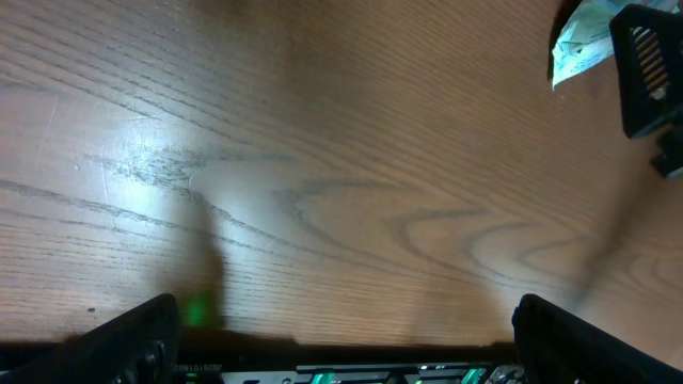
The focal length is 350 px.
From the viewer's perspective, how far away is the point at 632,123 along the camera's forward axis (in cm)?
20.7

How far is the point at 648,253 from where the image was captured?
0.533 metres

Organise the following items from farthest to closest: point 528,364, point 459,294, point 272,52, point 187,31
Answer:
point 459,294, point 272,52, point 187,31, point 528,364

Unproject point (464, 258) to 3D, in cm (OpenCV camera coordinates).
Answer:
(13.5, 7.4, 38.8)

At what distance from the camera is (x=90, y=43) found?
0.188 metres

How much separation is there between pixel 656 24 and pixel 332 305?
324mm

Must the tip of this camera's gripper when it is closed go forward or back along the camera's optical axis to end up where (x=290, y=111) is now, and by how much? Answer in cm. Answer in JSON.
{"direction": "forward", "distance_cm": 14.8}

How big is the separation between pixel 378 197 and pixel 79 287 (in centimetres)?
24.0

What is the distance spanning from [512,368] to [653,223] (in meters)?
0.294

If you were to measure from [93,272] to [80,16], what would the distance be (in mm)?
172

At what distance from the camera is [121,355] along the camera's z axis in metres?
0.074

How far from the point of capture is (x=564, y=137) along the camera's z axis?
349mm

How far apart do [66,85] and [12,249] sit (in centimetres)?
11.8

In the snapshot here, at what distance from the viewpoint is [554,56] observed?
0.968ft

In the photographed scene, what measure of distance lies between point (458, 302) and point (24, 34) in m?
0.448

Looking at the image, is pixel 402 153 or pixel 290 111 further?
pixel 402 153

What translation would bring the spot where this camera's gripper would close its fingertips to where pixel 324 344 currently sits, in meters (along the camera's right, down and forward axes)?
(-0.020, 0.131, 0.282)

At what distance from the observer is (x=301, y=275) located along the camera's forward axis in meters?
0.318

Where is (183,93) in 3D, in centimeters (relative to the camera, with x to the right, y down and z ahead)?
(-10.0, -6.2, 21.5)

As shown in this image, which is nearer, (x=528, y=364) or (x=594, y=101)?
(x=528, y=364)

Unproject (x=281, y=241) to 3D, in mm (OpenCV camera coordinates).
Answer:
(-53, 41, 293)

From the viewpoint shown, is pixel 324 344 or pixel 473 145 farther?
pixel 324 344

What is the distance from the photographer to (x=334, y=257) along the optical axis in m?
0.322

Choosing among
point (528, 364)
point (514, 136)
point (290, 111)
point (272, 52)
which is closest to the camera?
point (528, 364)

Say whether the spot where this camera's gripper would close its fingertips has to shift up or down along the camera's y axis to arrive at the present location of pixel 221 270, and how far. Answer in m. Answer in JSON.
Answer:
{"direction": "down", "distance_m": 0.030}

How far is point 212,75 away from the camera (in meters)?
0.216

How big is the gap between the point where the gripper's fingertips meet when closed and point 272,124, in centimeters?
17.6
